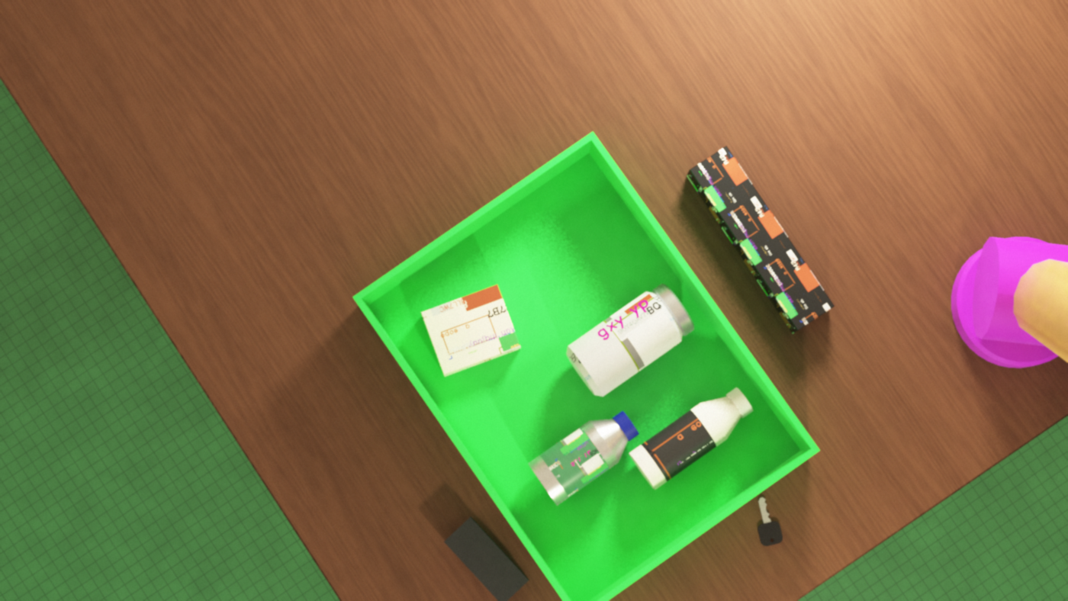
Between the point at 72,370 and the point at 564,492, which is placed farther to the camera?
the point at 72,370

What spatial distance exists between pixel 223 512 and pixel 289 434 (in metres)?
0.938

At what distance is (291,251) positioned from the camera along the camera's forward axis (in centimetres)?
193.6

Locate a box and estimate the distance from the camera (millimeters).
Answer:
[471,330], 1898 millimeters

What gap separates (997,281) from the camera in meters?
1.785

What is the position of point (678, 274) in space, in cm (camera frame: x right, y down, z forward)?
(15.2, -2.8, 191.2)

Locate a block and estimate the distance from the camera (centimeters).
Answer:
(486,560), 187.9 centimeters

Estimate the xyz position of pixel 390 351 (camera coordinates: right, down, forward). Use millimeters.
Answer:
(-146, 52, 1850)

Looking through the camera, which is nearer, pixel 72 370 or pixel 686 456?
pixel 686 456

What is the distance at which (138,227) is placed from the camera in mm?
1939

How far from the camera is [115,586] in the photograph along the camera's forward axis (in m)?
2.797

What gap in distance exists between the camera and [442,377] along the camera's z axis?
6.298 ft

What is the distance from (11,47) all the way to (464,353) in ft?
1.950

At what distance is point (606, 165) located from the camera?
1886 millimetres

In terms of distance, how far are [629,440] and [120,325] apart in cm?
121.6

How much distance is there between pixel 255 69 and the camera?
77.05 inches

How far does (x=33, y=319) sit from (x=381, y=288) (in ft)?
3.749

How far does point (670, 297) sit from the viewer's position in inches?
73.61
